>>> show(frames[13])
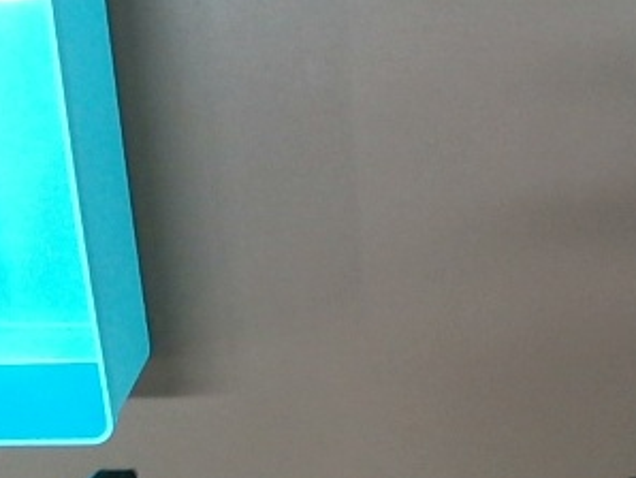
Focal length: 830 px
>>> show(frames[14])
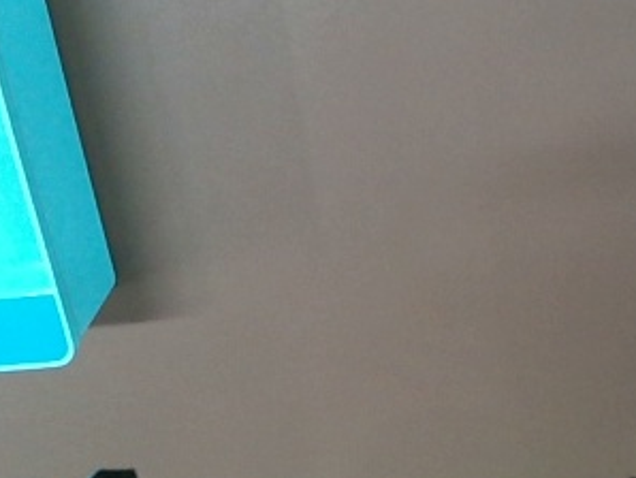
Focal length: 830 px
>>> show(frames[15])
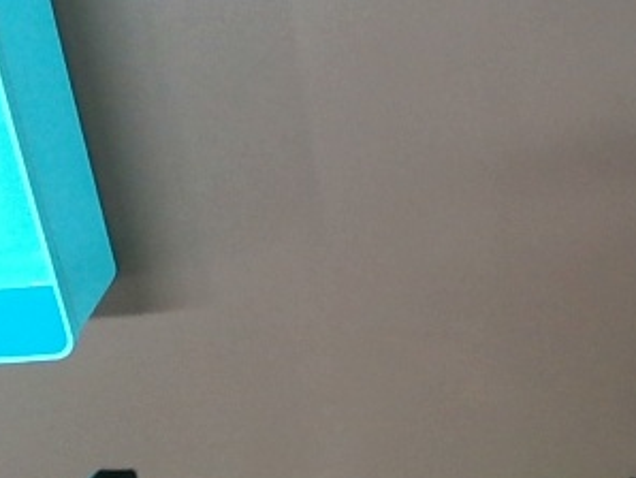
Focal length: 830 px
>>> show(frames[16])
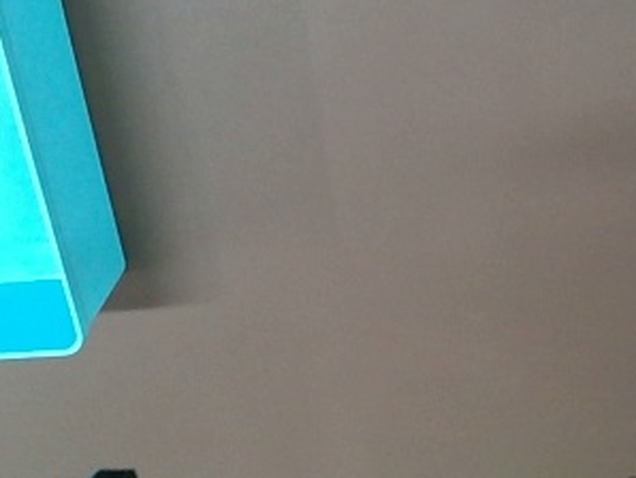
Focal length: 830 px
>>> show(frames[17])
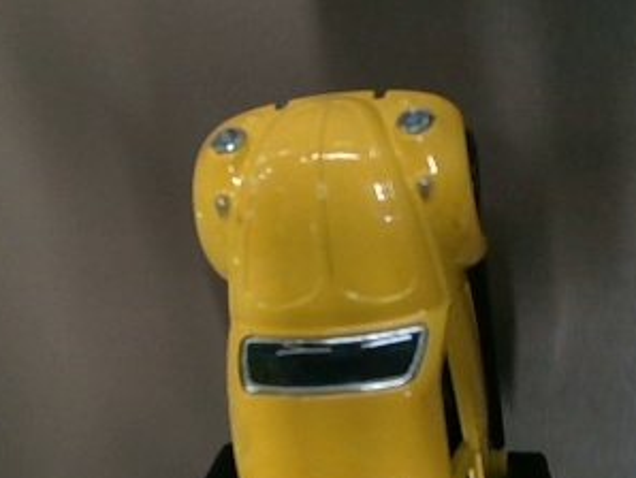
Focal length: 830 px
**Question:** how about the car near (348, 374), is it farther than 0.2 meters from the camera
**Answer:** No.

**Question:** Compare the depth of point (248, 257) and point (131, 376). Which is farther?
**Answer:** Point (131, 376).

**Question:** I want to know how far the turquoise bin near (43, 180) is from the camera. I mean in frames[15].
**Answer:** 0.538 meters.

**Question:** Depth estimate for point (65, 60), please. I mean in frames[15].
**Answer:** 0.585 meters.

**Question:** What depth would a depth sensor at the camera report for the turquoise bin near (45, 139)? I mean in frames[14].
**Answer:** 0.557 meters.

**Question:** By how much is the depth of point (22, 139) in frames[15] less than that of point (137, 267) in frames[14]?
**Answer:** 0.124 meters.

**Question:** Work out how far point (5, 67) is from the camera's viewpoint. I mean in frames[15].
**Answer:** 0.505 meters.

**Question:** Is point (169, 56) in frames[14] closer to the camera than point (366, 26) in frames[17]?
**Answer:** No.

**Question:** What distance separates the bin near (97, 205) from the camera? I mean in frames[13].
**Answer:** 0.535 meters.

